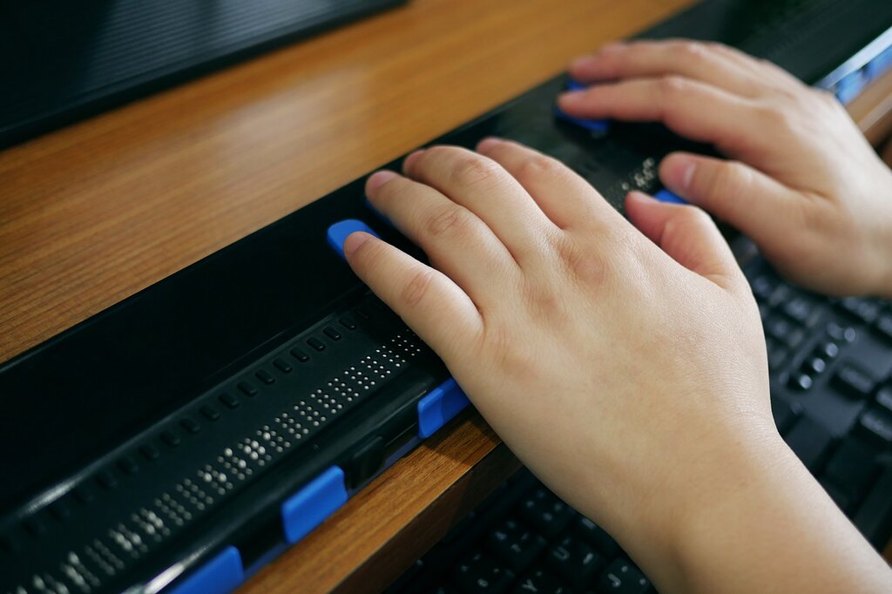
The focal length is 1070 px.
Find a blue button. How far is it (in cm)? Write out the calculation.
Pixel: (313, 504)
Endpoints: (285, 539), (342, 471)
Span in pixels = sqrt((342 - 285)^2 + (539 - 471)^2) = 89 px
True span ≈ 2.4 cm
Depth = focal length * true span / span in pixels = 1070 * 2.4 / 89 = 28.9 cm
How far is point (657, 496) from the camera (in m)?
0.301
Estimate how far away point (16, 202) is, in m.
0.359
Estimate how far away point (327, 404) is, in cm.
29.9
